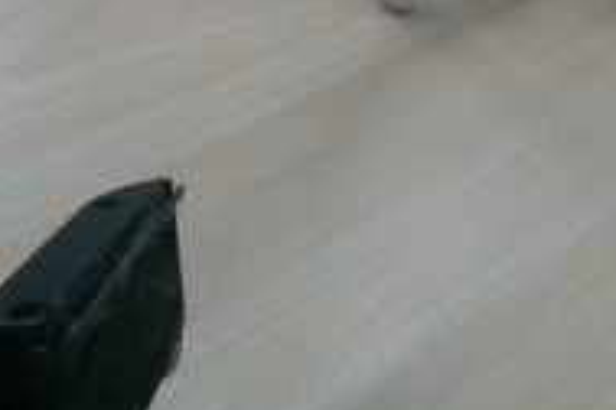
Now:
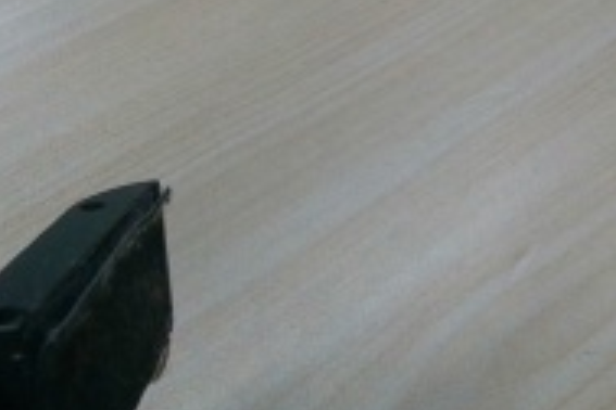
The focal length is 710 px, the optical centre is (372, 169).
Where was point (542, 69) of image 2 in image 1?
[510, 267]
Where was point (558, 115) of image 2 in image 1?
[525, 319]
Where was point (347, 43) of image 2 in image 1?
[318, 234]
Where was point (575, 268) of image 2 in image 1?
out of view
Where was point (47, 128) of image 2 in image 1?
hidden
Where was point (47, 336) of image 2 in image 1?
on the gripper
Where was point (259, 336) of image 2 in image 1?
out of view
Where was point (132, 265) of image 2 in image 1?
on the gripper
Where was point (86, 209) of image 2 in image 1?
on the gripper
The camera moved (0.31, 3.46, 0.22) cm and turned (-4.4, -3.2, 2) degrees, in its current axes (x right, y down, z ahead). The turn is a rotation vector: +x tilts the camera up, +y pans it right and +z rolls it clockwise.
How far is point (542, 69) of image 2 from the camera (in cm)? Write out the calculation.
Same point in image 1: (510, 267)
Lens distortion: small
Without the rotation = (510, 267) rotated by (4.4, 3.2, -2) degrees = (553, 207)
Shift in y = 207 - 69 = 138 px
Pixels from centre = 207 - 169 = 38 px
Depth = (focal length · move down - pixels from centre · move ahead) / shift = (710 · 3.46 - 38 · 0.22) / 138 = (2456.6 - 8.36) / 138 = 2448.24 / 138 = 17.7 cm
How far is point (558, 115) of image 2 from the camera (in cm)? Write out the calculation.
Same point in image 1: (525, 319)
Lens distortion: small
Without the rotation = (525, 319) rotated by (4.4, 3.2, -2) degrees = (569, 258)
Shift in y = 258 - 115 = 143 px
Pixels from centre = 258 - 169 = 89 px
Depth = (focal length · move down - pixels from centre · move ahead) / shift = (710 · 3.46 - 89 · 0.22) / 143 = (2456.6 - 19.58) / 143 = 2437.02 / 143 = 17.0 cm
